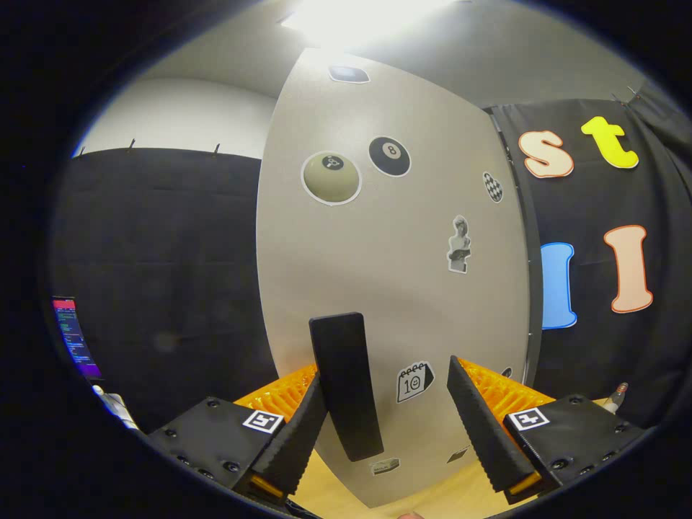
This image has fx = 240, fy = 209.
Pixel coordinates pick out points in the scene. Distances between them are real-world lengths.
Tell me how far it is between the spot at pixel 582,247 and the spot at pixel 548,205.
19.2 cm.
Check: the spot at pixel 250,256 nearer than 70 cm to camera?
No.
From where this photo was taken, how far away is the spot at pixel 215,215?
103.0 cm.
